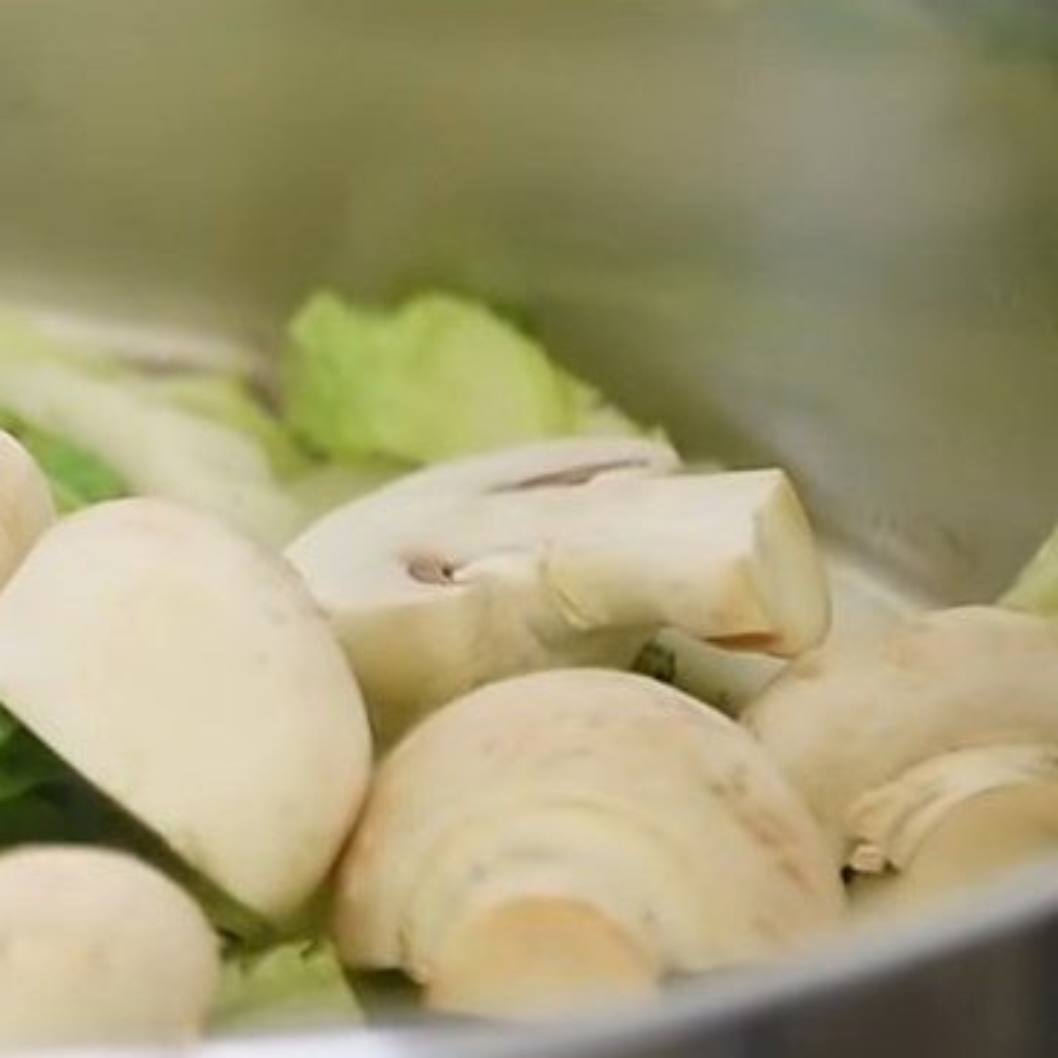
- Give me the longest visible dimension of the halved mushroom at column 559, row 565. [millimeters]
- 44 millimeters
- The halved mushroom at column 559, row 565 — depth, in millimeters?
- 567 millimeters
